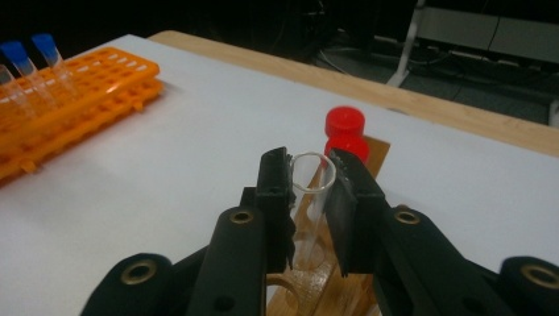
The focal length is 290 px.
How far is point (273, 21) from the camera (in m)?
1.514
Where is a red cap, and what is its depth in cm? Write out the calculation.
Pixel: (344, 117)
Edge pixels: (326, 121), (364, 121)
Size in pixels = 364 - 326 = 38 px
Actual size ≈ 2.0 cm
Distance from the camera = focal length * actual size / size in pixels = 290 * 2.0 / 38 = 15.3 cm
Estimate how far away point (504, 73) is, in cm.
167.0
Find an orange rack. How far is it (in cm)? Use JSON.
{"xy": [117, 84], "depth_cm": 35.2}
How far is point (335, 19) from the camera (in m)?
1.984
